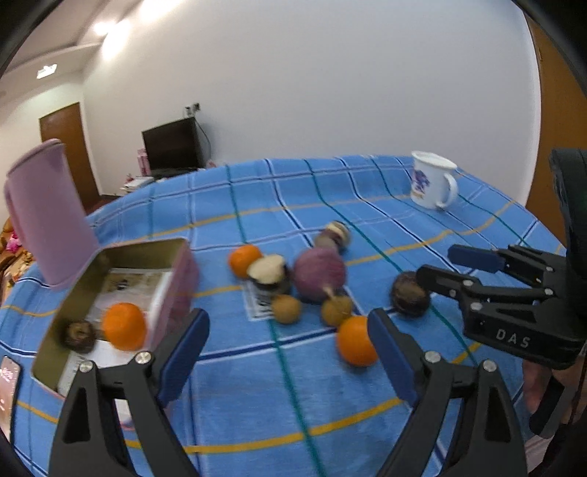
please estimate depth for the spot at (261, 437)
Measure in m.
Estimated at 0.110m.
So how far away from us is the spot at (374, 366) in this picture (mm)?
148mm, roughly.
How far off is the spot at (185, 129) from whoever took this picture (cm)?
It's about 145.4cm away.
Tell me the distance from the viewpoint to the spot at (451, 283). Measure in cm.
The depth is 11.9cm.
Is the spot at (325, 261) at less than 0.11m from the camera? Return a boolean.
false
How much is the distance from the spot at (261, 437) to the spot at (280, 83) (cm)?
It comes to 159.2cm.
